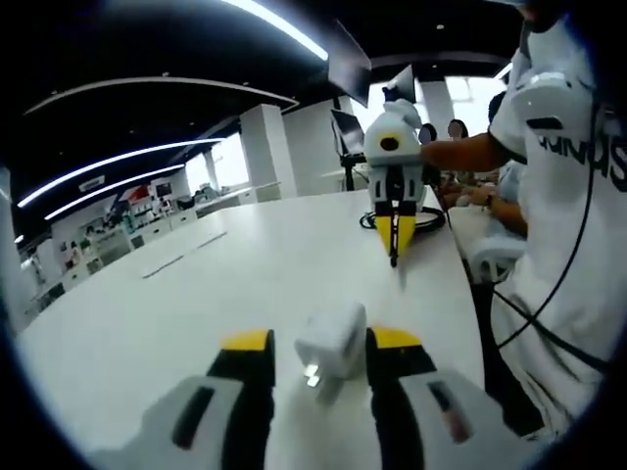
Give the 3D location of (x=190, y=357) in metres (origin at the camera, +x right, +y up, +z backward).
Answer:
(-0.121, -0.118, -0.143)

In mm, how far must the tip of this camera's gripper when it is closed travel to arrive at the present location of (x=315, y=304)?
82

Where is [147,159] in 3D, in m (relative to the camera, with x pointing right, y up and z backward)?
(-4.699, 2.067, -3.974)

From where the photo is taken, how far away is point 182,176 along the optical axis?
5.76 metres

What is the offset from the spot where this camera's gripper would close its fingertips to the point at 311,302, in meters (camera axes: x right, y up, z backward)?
(-0.004, -0.021, -0.085)

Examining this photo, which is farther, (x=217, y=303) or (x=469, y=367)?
(x=217, y=303)

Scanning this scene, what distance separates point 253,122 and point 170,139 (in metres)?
2.19

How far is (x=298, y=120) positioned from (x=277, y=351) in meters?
5.71

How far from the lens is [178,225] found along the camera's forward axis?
215.7 centimetres

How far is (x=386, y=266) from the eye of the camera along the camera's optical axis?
0.24 m

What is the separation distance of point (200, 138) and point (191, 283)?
19.025ft

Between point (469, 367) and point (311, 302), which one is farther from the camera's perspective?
point (311, 302)

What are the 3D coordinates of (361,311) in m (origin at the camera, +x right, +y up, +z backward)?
(0.030, -0.053, -0.131)

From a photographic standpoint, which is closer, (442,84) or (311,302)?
(311,302)

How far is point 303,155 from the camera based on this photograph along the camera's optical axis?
5.20 metres

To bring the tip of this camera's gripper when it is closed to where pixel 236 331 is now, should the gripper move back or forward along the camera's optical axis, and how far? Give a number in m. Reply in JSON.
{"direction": "forward", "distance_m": 0.054}

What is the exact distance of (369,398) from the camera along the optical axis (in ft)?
0.31

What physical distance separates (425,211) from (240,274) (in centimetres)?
38.5

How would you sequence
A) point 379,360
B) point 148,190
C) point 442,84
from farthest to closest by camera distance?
1. point 148,190
2. point 442,84
3. point 379,360

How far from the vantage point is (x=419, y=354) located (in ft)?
0.22

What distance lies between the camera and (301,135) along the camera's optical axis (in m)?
5.03

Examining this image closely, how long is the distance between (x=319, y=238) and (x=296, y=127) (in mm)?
5458

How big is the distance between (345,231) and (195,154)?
6.87m

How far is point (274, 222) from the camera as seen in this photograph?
58.1 cm

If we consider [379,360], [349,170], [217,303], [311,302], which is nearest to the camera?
[379,360]

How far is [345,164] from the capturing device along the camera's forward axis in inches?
40.16

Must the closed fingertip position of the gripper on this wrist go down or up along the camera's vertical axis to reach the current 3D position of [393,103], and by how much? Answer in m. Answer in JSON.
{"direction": "up", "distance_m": 0.231}
